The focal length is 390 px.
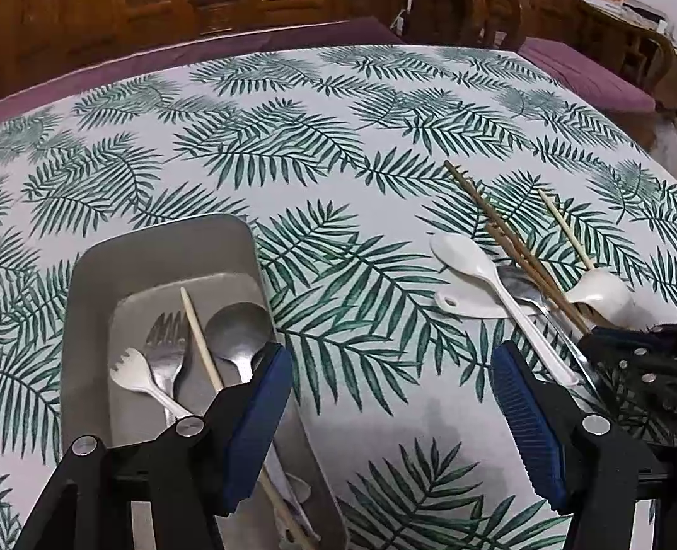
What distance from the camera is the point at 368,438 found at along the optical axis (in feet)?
0.657

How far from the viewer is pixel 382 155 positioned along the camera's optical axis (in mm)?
371

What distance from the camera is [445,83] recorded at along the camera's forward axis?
0.504m

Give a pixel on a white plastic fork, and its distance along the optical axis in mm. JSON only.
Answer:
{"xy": [139, 377], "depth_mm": 199}

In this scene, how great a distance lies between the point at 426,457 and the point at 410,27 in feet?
3.643

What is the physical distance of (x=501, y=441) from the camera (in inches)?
7.65

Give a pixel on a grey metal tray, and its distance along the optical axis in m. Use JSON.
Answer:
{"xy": [161, 251], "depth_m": 0.239}

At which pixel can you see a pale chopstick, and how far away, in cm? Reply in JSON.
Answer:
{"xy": [202, 345], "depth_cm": 23.0}

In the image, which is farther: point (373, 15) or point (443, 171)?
point (373, 15)

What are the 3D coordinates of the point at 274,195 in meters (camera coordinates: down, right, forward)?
(-0.068, -0.056, 0.328)

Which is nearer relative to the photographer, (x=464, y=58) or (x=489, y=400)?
(x=489, y=400)

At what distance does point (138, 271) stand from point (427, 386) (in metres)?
0.203

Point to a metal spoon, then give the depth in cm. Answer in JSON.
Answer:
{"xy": [236, 332], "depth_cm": 23.3}

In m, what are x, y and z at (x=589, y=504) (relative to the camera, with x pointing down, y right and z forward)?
(0.042, 0.042, 0.048)

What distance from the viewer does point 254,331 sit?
0.233m

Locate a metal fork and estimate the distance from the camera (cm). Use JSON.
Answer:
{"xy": [167, 351], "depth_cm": 21.7}

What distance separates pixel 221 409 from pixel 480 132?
428mm

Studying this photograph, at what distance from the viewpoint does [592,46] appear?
108.2 centimetres

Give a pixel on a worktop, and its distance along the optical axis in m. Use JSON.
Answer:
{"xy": [331, 150], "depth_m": 0.376}

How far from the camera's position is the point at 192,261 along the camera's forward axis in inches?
10.00

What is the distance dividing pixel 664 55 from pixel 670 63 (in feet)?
0.118

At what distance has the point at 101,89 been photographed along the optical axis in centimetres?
51.2

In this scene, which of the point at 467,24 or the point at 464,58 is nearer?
the point at 464,58
